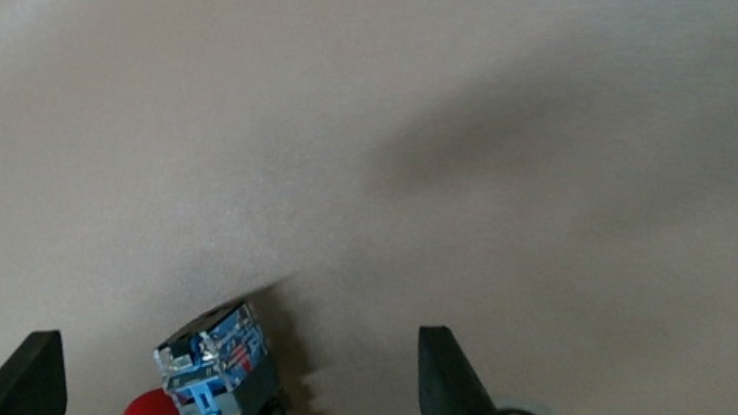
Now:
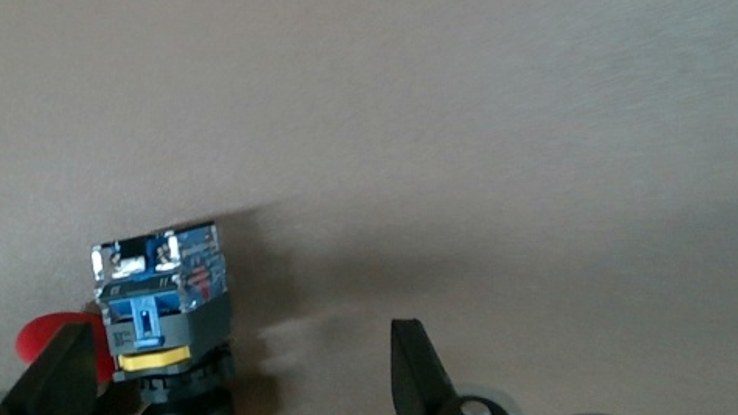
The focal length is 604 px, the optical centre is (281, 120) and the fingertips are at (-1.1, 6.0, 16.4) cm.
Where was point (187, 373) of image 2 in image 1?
out of view
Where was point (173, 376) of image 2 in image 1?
out of view
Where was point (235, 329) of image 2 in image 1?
[283, 379]
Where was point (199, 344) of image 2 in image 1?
[249, 409]
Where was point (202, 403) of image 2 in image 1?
out of view
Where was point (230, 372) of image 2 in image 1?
out of view
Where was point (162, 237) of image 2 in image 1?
[199, 336]
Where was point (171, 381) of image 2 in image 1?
out of view
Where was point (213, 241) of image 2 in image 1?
[247, 318]
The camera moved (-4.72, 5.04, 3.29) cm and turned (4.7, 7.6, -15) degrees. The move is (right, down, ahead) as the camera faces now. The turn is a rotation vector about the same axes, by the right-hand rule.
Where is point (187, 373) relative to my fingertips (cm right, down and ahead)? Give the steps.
Same point in image 1: out of view, so can't triangulate
Estimated depth ≈ 18.2 cm
Right of the camera = (x - centre x) * depth / focal length = (187 - 281) * 18.2 / 604 = -2.8 cm
Down from the camera = (y - centre y) * depth / focal length = (373 - 120) * 18.2 / 604 = 7.6 cm
Offset = (right, down, depth) - fingertips = (-2.8, 7.6, 18.2) - (-1.1, 6.0, 16.4) = (-1.7, 1.6, 1.8) cm
Between the fingers? no
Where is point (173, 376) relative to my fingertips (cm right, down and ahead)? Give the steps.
Same point in image 1: out of view, so can't triangulate
Estimated depth ≈ 18.1 cm
Right of the camera = (x - centre x) * depth / focal length = (173 - 281) * 18.1 / 604 = -3.2 cm
Down from the camera = (y - centre y) * depth / focal length = (376 - 120) * 18.1 / 604 = 7.7 cm
Offset = (right, down, depth) - fingertips = (-3.2, 7.7, 18.1) - (-1.1, 6.0, 16.4) = (-2.1, 1.7, 1.7) cm
Between the fingers? no
